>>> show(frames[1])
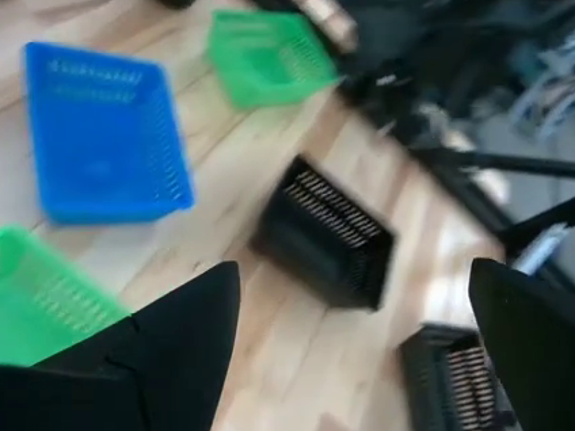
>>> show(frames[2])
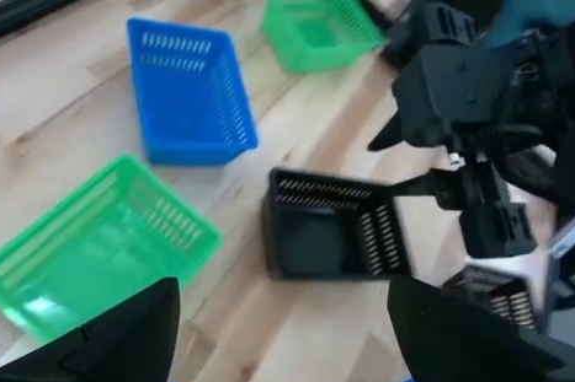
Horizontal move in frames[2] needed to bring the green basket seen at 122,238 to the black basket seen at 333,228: right.
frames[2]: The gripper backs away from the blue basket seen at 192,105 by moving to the right.
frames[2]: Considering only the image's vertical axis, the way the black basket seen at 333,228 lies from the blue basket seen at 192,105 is down.
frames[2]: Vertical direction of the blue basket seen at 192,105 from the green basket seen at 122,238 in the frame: up
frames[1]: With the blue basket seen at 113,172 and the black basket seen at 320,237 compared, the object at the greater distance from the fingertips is the black basket.
